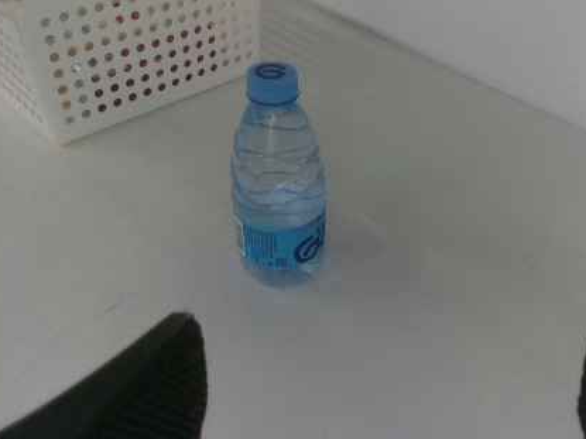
I need to line up with the bottle near (278, 185). How far sideways (cm)?

left: 6.3 cm

50 cm forward along the gripper axis — would that still leave it short of the bottle near (278, 185)? True or false?

false

